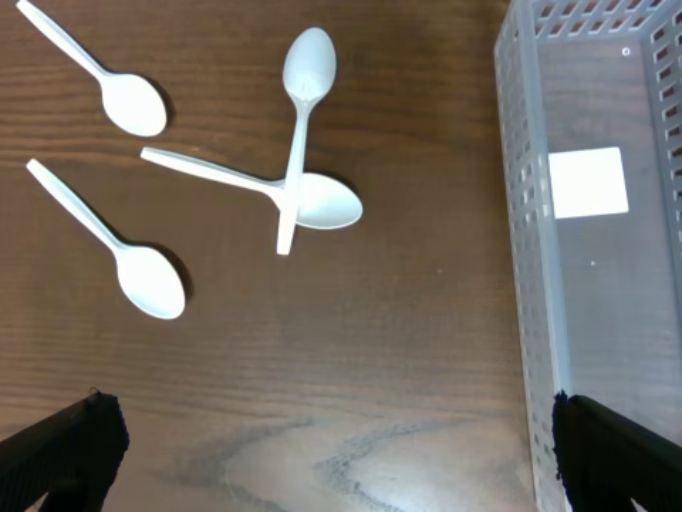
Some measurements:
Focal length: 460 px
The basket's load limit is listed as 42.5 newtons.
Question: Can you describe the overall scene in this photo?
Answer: Several white plastic spoons lie on a wooden surface, with two of them crossing each other. A pale basket with perforated sides stands on the right, and dark gripper fingers show at the lower corners.

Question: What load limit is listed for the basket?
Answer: 42.5 newtons

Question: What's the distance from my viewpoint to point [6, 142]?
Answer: ~34.0 cm

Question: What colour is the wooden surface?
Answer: The wooden surface is brown.

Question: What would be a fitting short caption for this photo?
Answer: Plastic spoons beside an empty basket

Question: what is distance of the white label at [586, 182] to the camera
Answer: ~31.6 cm

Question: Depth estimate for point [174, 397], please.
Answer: ~31.9 cm

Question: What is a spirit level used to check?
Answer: A spirit level is used to check whether a surface is perfectly horizontal or vertical.

